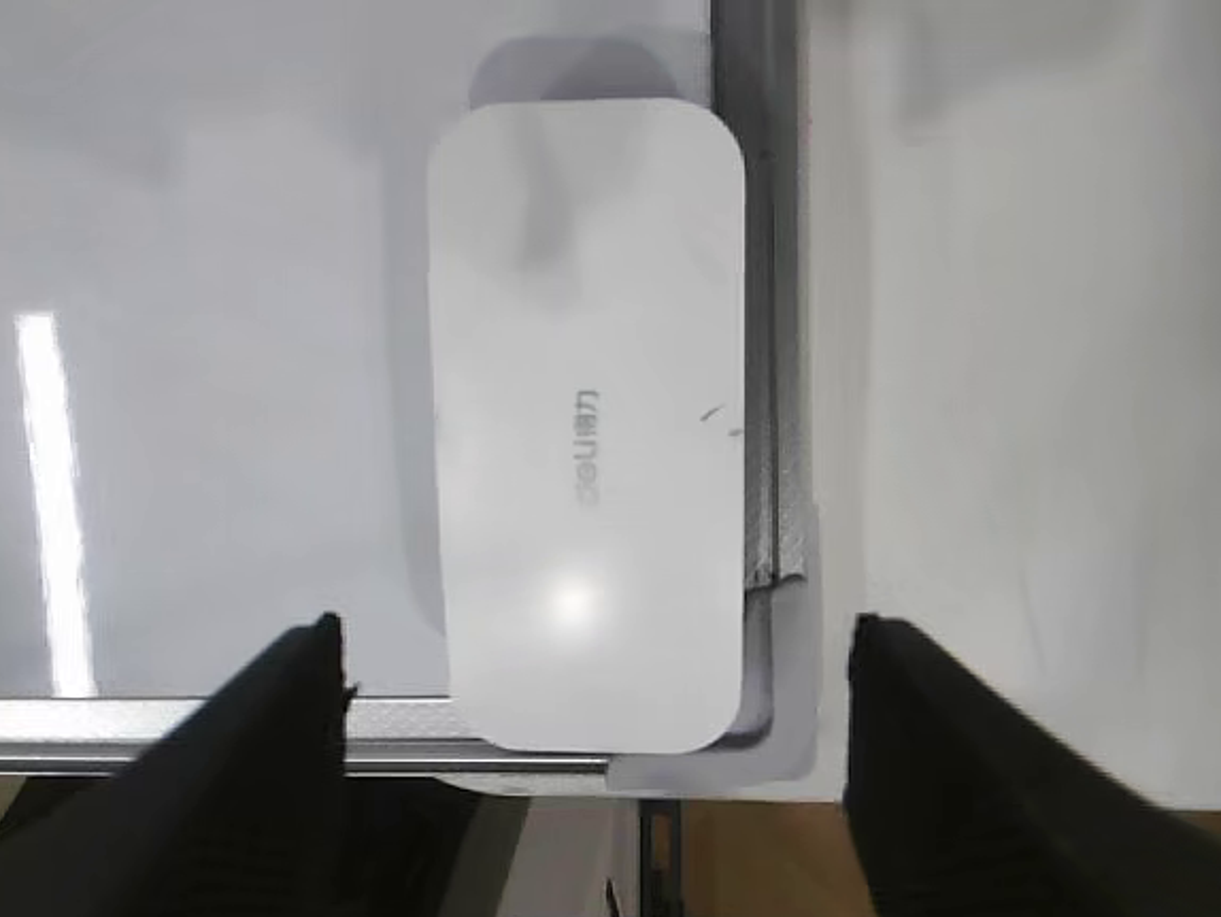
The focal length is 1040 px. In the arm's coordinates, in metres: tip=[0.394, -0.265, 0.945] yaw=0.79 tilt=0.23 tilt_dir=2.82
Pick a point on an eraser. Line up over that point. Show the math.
Eraser: pixel (586, 428)
Where the gripper would land: (629, 499)
Gap right in the image: about -0.008 m
Gap up in the image: about 0.014 m
Image right, in the arm's axes = (cos(yaw), sin(yaw)) = (cos(0.79), sin(0.79)) = (0.704, 0.710)
Image up, in the arm's axes = (-sin(yaw), cos(yaw)) = (-0.710, 0.704)
Move = gap right * image right + gap up * image up = -0.008 * (0.704, 0.710) + 0.014 * (-0.710, 0.704) = (-0.016, 0.004) m
New position = tip + move = (0.394, -0.265) + (-0.016, 0.004) = (0.378, -0.261) m
Length of the move = sqrt((-0.016)^2 + 0.004^2) = 0.016 m
Lined up to begin with (within 0.02 m)? 0.016 < 0.02, so yes
